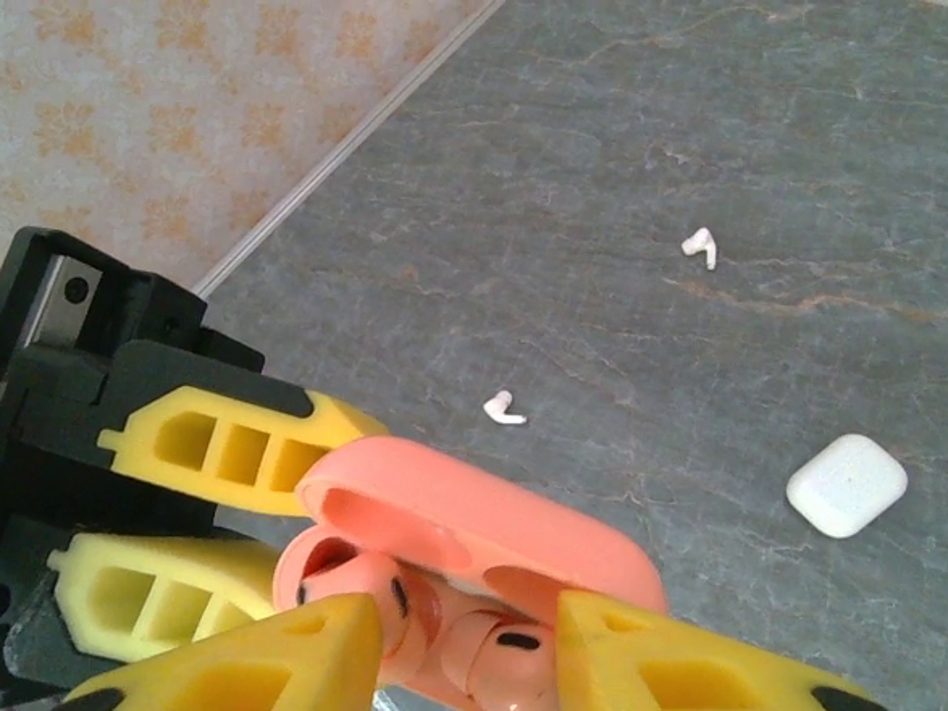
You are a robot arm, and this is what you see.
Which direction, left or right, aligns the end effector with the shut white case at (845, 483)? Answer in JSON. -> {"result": "right"}
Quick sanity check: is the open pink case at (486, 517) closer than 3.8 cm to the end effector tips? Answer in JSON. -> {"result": true}
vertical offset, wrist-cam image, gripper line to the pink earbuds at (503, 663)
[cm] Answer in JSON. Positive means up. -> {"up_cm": -1.0}
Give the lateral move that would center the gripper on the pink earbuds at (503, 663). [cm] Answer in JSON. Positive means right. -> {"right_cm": 0.6}
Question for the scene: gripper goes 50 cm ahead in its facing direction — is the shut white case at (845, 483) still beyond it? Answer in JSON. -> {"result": false}
